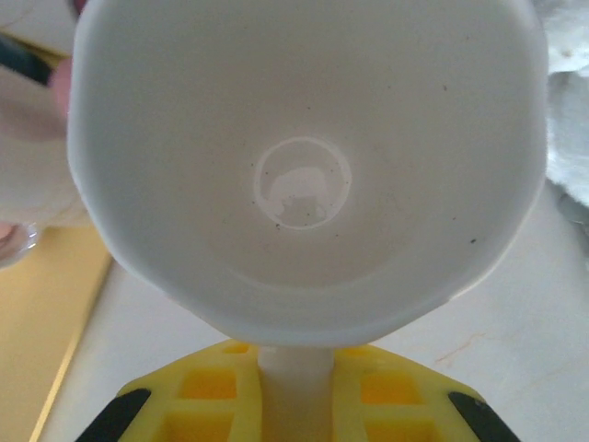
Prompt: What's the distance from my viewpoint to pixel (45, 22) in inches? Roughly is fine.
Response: Approx. 11 in.

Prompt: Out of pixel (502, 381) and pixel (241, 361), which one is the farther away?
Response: Pixel (502, 381).

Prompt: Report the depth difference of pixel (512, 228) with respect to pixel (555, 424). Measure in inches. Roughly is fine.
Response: Approx. -7 in.

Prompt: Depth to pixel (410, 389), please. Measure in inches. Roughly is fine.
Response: Approx. 3 in.

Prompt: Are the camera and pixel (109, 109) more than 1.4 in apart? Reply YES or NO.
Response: YES.

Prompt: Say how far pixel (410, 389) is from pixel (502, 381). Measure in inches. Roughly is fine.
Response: Approx. 8 in.

